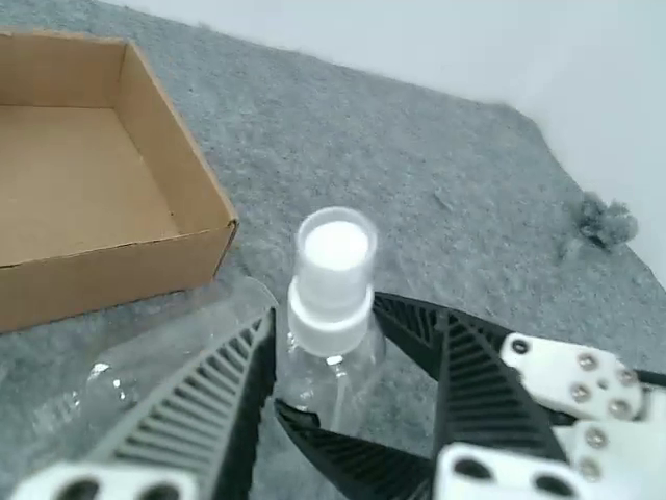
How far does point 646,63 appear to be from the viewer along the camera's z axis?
609 millimetres

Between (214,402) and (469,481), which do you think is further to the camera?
(214,402)

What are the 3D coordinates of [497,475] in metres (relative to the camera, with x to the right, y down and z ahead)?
(0.025, 0.033, 0.068)

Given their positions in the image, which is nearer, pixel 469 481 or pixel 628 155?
pixel 469 481

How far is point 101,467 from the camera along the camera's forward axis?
0.07 metres

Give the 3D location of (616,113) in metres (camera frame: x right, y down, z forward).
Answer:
(0.399, -0.184, 0.647)

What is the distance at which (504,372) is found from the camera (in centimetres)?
9.2

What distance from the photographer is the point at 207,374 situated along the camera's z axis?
0.332ft

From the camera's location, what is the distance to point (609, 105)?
65.4 centimetres

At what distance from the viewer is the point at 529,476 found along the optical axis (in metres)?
0.07

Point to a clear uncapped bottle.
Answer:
(116, 376)

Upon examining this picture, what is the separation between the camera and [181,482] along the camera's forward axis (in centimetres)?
7.2

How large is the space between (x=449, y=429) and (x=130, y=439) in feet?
0.18

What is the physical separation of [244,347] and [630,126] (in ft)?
2.30

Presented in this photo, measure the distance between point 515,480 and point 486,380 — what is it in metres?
0.03

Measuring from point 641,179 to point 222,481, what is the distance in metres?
0.71

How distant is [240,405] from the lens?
9.5 cm

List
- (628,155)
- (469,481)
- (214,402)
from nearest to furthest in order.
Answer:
(469,481) < (214,402) < (628,155)
